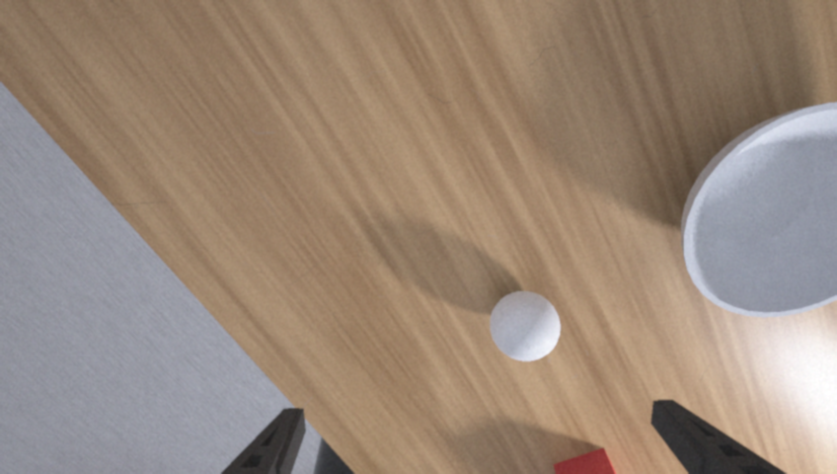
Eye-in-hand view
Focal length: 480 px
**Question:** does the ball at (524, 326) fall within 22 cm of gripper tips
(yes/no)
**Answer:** yes

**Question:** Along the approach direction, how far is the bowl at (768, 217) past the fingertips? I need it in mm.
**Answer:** Close to 145 mm.

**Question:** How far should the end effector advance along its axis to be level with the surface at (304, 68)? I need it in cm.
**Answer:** That'd be 13.5 cm.

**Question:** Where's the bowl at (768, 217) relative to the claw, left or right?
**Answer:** Right, no doubt.

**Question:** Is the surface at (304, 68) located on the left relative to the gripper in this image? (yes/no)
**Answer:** yes

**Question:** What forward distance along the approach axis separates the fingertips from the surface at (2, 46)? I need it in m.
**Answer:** Looks like 0.134 m.

